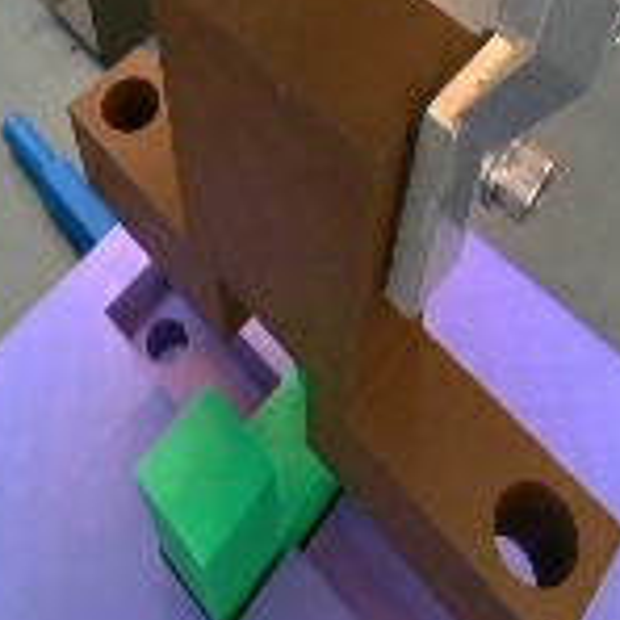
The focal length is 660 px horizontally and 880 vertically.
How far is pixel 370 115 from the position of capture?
0.118 meters

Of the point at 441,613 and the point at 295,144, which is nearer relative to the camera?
the point at 295,144

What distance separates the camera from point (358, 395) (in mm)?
175

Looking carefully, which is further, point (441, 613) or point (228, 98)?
point (441, 613)

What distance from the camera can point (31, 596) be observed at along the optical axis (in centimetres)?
22.4

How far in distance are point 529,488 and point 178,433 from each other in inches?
3.86

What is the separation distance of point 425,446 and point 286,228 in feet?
0.196

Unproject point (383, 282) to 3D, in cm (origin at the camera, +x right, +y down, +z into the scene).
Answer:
(1.6, -0.5, 14.6)

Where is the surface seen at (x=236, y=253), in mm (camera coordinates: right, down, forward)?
(-20, -11, 175)

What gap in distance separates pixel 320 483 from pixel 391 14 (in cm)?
14.3

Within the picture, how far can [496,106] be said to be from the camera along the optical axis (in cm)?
10.7

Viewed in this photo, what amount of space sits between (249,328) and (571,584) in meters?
0.149

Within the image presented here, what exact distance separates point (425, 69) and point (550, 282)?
0.253 metres

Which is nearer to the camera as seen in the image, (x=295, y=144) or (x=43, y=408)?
(x=295, y=144)

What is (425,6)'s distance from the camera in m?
0.131

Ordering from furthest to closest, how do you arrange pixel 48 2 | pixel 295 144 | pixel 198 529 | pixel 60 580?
pixel 48 2, pixel 60 580, pixel 198 529, pixel 295 144

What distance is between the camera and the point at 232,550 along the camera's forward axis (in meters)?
0.193

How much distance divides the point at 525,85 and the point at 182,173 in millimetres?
100

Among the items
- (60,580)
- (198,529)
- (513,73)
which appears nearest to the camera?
(513,73)

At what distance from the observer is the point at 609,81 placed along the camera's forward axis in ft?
1.366

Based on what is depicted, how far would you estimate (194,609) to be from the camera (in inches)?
8.87

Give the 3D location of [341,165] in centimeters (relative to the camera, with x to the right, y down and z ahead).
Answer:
(0.6, -2.0, 12.1)

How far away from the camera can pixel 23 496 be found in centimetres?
23.8
